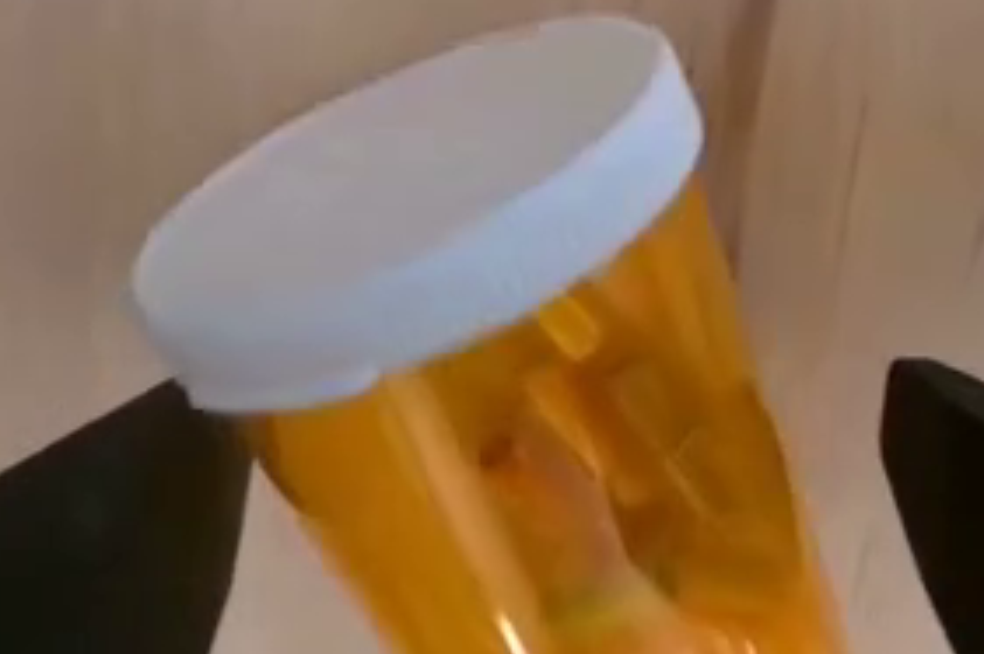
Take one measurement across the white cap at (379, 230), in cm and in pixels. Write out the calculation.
True span ≈ 4.5 cm
Opposite edges: (153, 332), (686, 93)
Span in pixels = √((686 - 153)² + (332 - 93)²) = 584 px
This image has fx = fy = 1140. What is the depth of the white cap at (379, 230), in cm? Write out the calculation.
Depth = focal length × true span / span in pixels = 1140 × 4.5 / 584 = 8.8 cm
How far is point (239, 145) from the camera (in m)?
0.113
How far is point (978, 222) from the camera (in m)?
0.117
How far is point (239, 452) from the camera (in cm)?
10.0
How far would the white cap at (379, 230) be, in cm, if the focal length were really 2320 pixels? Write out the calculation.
Depth = focal length × true span / span in pixels = 2320 × 4.5 / 584 = 17.9 cm
